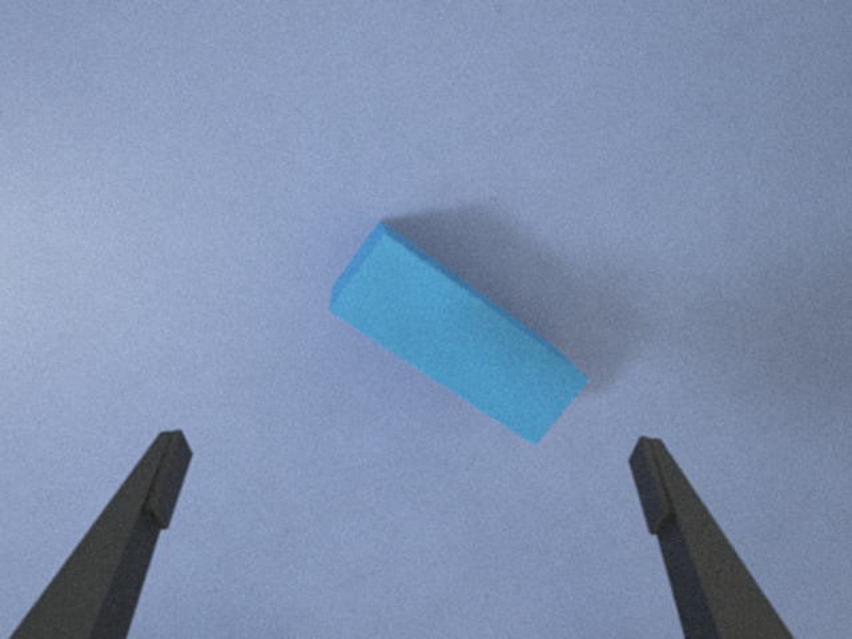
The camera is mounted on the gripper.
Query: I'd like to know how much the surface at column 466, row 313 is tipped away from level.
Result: 0°
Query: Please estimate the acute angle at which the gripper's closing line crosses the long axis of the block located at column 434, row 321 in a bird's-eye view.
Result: 35°
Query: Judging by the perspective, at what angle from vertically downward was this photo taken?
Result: 18°
